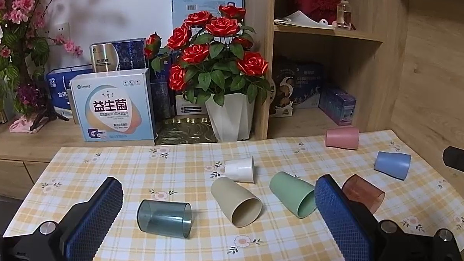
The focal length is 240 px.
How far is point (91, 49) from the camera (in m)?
0.77
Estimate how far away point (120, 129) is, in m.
0.78
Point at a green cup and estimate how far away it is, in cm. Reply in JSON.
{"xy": [293, 191], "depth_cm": 44.7}
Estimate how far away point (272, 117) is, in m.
0.95
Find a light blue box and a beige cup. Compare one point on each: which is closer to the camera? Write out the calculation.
Light blue box: at (112, 102), depth: about 73.5 cm
Beige cup: at (226, 194), depth: about 45.0 cm
Compare the depths: 45.0 < 73.5
Closer to the camera: beige cup
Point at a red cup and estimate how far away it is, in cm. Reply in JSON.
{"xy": [344, 137], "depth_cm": 66.0}
